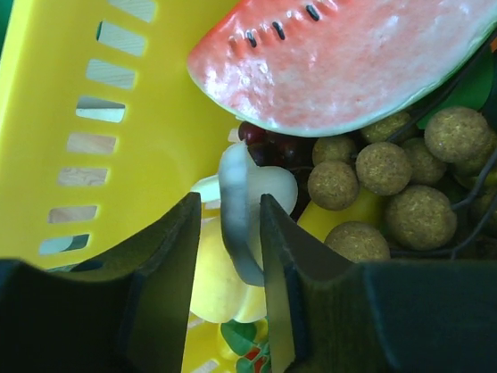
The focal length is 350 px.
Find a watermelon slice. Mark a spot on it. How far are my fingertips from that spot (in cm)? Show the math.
Where the fingertips would meet: at (229, 202), depth ≈ 14.9 cm
Watermelon slice: at (351, 31), depth ≈ 13.5 cm
Ahead = object depth − fingertip depth = 13.5 − 14.9 = -1.4 cm
Right of the fingertips ≈ 4.8 cm
Down from the fingertips ≈ -6.8 cm
Straight-line distance = √(ahead² + right² + down²) = √((-1.4)² + 4.8² + (-6.8)²) = 8.4 cm
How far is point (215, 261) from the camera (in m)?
0.187
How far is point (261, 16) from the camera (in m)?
0.150
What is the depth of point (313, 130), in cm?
14.9
